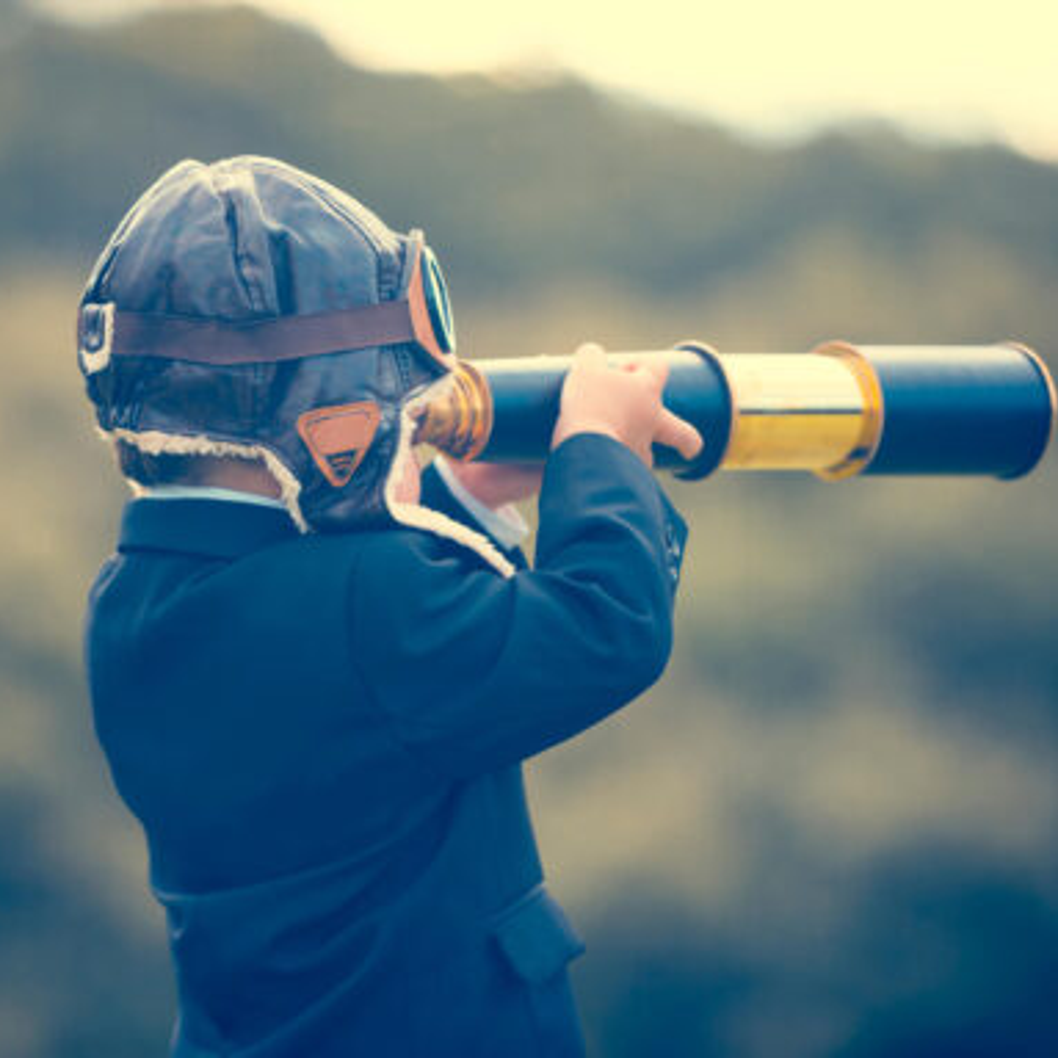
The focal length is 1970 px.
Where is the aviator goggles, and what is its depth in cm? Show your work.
Pixel: (280, 332)
Edges: (78, 346), (451, 313)
Apparent size = sqrt((451 - 78)**2 + (346 - 313)**2) = 374 px
True size ~ 19.5 cm
Depth = focal length * true size / apparent size = 1970 * 19.5 / 374 = 102.7 cm
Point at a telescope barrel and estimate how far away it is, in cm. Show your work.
Pixel: (788, 410)
Edges: (429, 410), (1053, 410)
Apparent size = 1053 - 429 = 624 px
True size ~ 38.8 cm
Depth = focal length * true size / apparent size = 1970 * 38.8 / 624 = 122.5 cm
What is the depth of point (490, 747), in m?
0.998
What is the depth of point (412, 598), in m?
0.986
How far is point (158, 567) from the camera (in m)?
1.050
